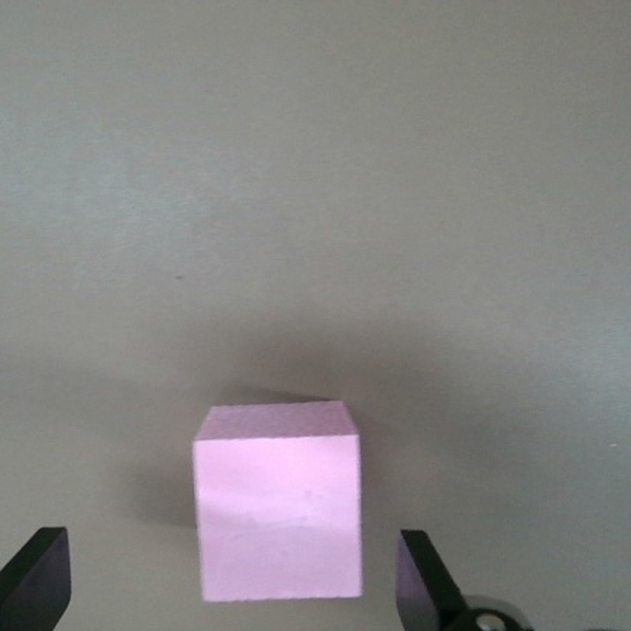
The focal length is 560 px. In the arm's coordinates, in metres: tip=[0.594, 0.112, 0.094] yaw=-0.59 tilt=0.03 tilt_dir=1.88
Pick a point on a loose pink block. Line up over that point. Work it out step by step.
Loose pink block: pixel (278, 502)
Where the gripper would land: (242, 512)
Error right in the picture ≈ 0.013 m
Error up in the picture ≈ 0.004 m
Picture right, in the arm's axes = (cos(yaw), sin(yaw)) = (cos(-0.59), sin(-0.59)) = (0.831, -0.556)
Picture up, in the arm's axes = (-sin(yaw), cos(yaw)) = (0.556, 0.831)
Move = error right * picture right + error up * picture up = 0.013 * (0.831, -0.556) + 0.004 * (0.556, 0.831) = (0.013, -0.004) m
New position = tip + move = (0.594, 0.112) + (0.013, -0.004) = (0.607, 0.108) m
Distance to move = sqrt(0.013^2 + (-0.004)^2) = 0.014 m
Already lined up (within 0.02 m)? 0.014 < 0.02, so yes
